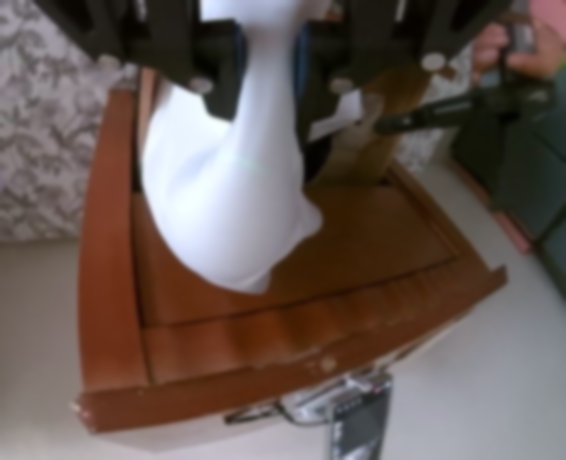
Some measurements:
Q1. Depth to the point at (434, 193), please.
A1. 53.3 inches

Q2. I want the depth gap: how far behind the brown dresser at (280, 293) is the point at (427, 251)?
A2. 4.1 inches

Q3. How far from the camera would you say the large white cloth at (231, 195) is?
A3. 3.9 inches

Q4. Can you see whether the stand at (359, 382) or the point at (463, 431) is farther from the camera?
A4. the point at (463, 431)

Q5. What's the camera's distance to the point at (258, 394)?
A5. 6.1 inches

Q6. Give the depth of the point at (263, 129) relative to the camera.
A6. 3.6 inches

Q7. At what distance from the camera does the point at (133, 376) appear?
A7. 6.0 inches

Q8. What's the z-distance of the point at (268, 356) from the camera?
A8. 7.6 inches

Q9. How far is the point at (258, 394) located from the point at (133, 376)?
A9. 3.1 inches

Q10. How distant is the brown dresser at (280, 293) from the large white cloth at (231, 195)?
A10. 6.2 inches

